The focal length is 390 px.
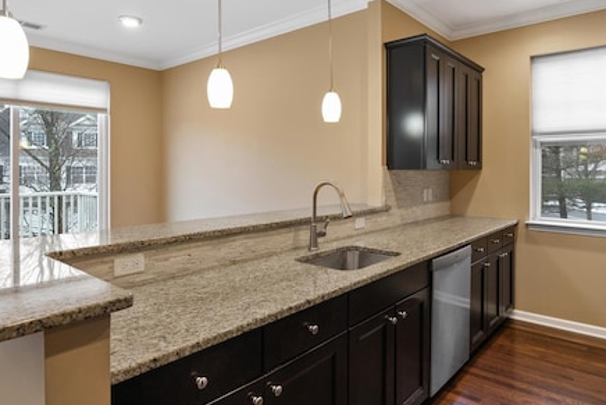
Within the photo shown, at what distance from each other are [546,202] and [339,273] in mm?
2644

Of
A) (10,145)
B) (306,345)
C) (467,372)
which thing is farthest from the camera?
(10,145)

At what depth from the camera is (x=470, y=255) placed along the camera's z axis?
272 cm

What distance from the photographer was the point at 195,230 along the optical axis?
6.73 feet

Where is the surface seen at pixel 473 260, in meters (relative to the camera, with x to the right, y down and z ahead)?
(1.23, 0.41, 2.79)

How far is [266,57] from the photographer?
3983 mm

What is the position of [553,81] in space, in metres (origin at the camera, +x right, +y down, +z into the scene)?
(2.29, -1.10, 3.36)

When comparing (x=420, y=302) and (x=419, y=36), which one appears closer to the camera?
(x=420, y=302)

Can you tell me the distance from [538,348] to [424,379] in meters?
1.40

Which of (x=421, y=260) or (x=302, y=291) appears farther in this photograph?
(x=421, y=260)

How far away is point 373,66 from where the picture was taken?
3038 mm

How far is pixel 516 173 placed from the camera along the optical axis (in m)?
3.59

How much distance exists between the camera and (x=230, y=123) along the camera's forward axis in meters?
4.44

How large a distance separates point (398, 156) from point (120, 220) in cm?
370

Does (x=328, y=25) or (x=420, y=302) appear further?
(x=328, y=25)

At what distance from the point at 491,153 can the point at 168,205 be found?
4.02m

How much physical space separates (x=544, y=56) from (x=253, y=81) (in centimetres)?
282

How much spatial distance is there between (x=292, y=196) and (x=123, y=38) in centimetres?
261

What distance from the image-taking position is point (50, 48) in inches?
172

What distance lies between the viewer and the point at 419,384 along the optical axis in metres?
2.26

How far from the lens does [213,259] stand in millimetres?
2074

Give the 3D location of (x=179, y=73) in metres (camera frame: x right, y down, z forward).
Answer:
(-1.57, -1.68, 5.09)

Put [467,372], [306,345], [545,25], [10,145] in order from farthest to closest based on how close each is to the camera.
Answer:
[10,145], [545,25], [467,372], [306,345]
